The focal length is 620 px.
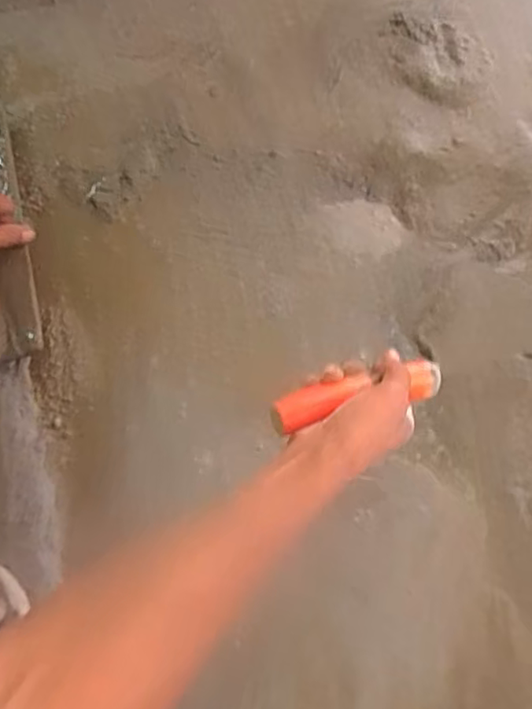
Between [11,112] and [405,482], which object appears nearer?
[405,482]

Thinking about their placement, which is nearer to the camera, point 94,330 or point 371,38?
point 94,330

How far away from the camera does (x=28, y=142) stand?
75.1cm

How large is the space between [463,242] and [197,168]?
1.035 ft

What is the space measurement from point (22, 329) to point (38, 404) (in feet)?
0.244

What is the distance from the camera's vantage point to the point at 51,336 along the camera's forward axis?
25.40 inches

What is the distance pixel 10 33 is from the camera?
0.852 m

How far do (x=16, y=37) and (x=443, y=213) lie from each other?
631mm

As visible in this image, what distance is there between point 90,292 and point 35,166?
18.9cm

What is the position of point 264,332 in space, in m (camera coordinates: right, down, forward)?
(-0.001, -0.023, 0.637)

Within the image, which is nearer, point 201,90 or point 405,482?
point 405,482

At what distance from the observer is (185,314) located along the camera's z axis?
2.146 feet

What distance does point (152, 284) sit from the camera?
2.203ft

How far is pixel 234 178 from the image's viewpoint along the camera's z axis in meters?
0.721

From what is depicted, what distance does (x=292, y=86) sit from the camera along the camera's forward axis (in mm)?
759

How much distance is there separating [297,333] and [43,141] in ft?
1.318

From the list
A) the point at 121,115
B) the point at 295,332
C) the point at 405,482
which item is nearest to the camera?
the point at 405,482

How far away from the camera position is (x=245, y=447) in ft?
1.952

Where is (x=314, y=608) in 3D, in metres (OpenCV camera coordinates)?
(0.041, 0.211, 0.529)

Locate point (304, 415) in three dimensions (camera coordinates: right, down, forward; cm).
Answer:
(2.8, 4.3, 45.2)

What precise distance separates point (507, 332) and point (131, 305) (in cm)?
38.2

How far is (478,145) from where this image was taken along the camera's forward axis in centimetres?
70.1

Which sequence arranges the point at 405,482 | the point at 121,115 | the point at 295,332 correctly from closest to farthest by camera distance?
the point at 405,482
the point at 295,332
the point at 121,115
